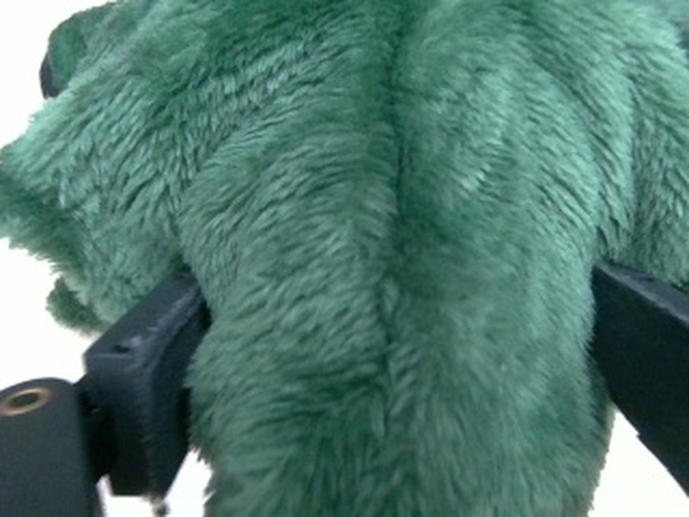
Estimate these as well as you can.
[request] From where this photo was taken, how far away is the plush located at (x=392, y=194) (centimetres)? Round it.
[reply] 8 centimetres
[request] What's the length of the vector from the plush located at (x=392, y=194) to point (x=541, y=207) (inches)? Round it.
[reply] 1 inch
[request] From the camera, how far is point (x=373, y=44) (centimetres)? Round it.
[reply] 8 centimetres
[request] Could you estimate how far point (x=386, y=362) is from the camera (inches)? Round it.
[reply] 3 inches
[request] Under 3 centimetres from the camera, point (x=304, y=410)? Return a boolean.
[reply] False
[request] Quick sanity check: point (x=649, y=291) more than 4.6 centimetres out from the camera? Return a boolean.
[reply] True
